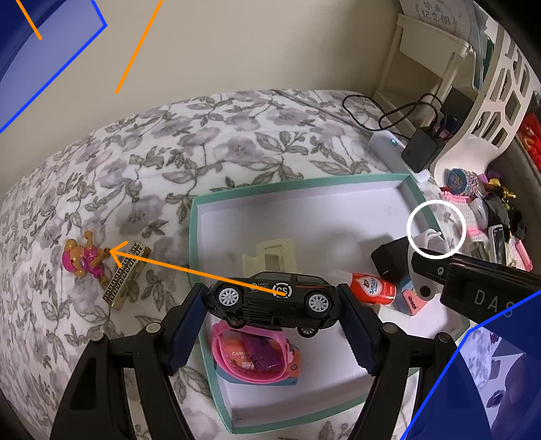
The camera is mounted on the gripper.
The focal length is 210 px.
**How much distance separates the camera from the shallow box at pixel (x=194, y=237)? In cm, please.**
19.2 cm.

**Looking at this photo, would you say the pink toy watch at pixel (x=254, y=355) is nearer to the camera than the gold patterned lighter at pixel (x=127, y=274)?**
Yes.

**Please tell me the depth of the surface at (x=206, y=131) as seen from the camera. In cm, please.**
30.0 cm.

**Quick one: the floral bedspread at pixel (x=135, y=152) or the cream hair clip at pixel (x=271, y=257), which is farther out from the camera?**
The floral bedspread.

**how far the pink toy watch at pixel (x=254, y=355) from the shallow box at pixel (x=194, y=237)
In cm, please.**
12.0 cm.

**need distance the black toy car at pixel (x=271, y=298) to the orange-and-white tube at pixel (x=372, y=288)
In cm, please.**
12.8 cm.

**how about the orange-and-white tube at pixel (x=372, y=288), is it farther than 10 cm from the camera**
Yes.

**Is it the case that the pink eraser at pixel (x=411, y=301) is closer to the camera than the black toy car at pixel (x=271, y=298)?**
No.

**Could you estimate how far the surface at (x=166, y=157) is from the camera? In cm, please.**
27.1 cm.

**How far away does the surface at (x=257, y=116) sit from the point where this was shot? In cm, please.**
32.3 cm.

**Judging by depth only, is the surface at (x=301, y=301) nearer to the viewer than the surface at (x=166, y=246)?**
Yes.

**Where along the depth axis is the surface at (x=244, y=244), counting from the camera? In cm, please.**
21.4 cm.

